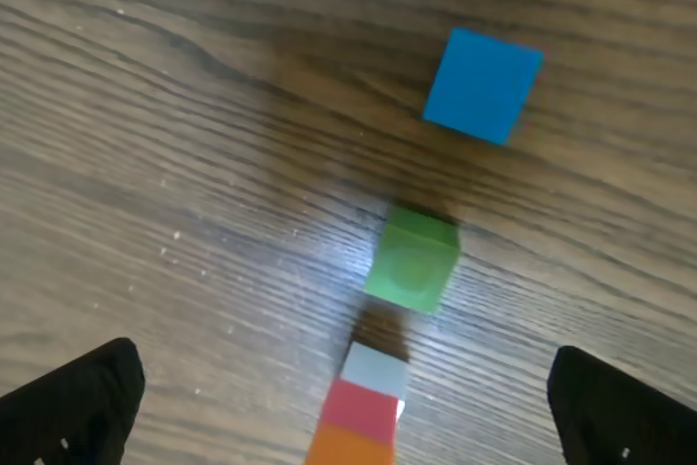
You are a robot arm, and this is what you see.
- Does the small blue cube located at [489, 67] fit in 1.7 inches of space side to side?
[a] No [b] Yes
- b
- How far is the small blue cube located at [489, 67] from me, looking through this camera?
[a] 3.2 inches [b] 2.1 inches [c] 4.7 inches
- c
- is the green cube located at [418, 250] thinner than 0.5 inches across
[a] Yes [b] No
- b
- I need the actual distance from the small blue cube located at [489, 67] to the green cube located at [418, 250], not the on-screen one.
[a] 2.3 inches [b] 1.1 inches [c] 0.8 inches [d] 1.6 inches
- a
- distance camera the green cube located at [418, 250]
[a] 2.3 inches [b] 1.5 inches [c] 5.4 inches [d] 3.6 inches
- c
